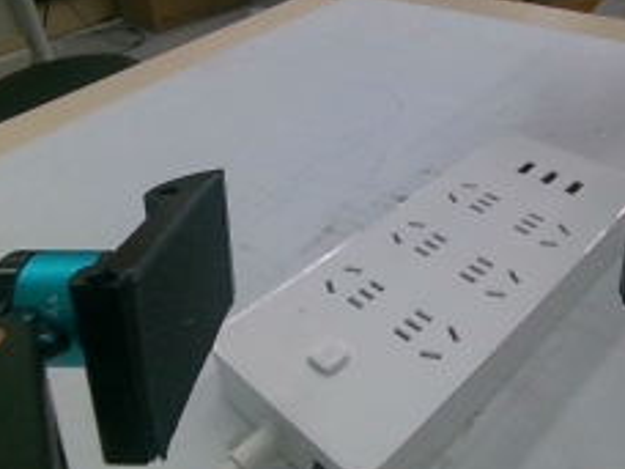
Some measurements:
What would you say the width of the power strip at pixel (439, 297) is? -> About 89 millimeters, judging by the image.
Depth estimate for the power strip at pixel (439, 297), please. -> It's 242 millimeters away.
